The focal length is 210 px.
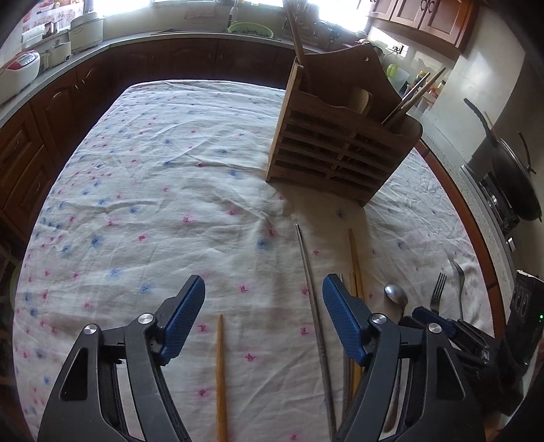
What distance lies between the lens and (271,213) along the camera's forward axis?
8.62 inches

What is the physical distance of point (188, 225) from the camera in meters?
0.191

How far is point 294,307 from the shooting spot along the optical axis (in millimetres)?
170

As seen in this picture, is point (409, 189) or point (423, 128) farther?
point (423, 128)

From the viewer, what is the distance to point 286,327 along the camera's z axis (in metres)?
0.158

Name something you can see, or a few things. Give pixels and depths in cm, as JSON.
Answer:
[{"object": "wooden chopstick", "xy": [221, 374], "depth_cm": 12.6}, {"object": "flowery cloth", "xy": [153, 190], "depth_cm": 20.4}, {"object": "thin metal stick", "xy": [315, 299], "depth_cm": 17.7}, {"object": "wooden holder", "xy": [337, 142], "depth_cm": 19.4}]

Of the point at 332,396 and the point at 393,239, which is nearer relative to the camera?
the point at 332,396

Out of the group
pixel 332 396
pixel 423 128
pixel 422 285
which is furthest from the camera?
pixel 423 128

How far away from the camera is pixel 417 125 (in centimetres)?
16.1

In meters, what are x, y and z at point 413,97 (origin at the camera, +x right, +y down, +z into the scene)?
(0.179, -0.149, 0.165)

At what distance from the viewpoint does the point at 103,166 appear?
0.208 metres

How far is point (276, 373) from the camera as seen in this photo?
0.134m

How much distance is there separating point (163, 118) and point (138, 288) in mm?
270

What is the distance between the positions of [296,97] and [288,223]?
12.5 cm

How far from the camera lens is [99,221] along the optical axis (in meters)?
0.168

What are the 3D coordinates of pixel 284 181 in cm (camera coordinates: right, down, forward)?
(2.7, -5.1, 25.1)

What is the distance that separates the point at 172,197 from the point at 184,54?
122.6 cm

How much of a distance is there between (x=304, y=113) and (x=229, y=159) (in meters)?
0.117
